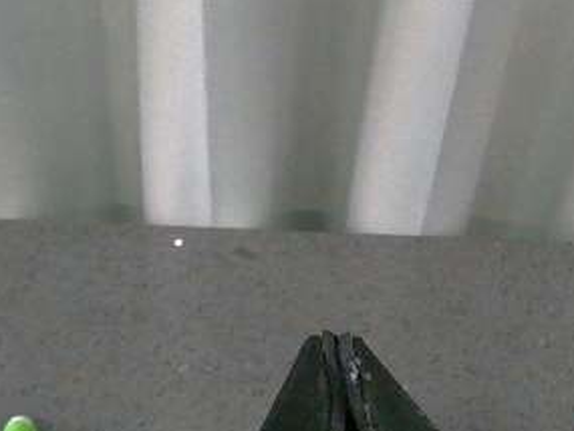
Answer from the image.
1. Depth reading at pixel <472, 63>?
It's about 49.2 centimetres away.
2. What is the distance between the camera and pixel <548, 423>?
I'd estimate 43.6 centimetres.
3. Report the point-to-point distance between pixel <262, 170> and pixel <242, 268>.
roughly 6.8 centimetres
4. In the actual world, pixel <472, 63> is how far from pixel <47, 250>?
My estimate is 29.7 centimetres.
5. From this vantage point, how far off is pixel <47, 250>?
It's 52.6 centimetres away.
